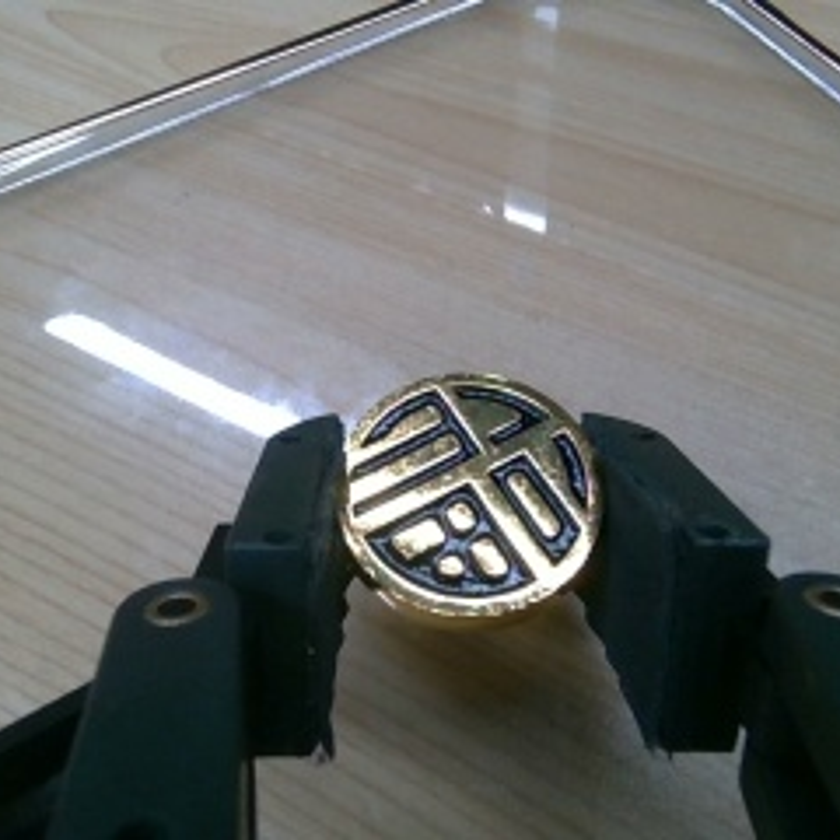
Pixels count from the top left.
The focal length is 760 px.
gripper opening for the round gold-and-black embossed disc near column 470, row 516	27 mm
camera depth of the round gold-and-black embossed disc near column 470, row 516	78 mm
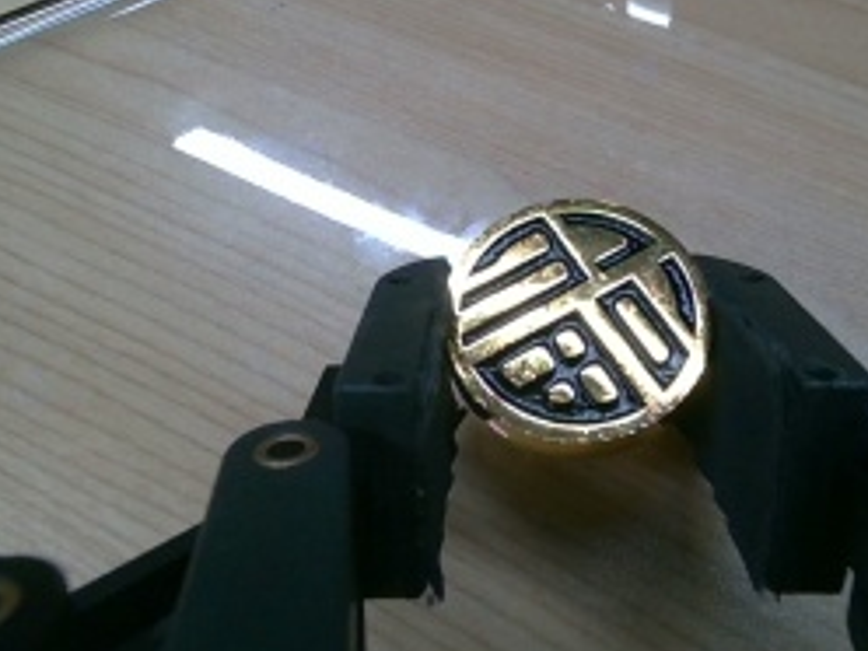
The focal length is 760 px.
camera depth of the round gold-and-black embossed disc near column 579, row 341	77 mm
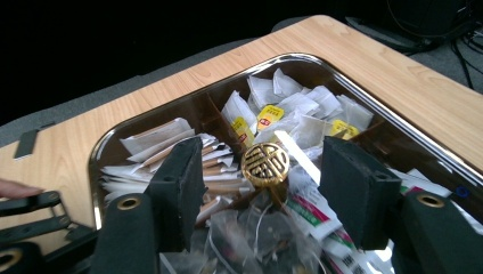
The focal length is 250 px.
camera depth of the round gold-and-black embossed disc near column 265, row 161	168 mm
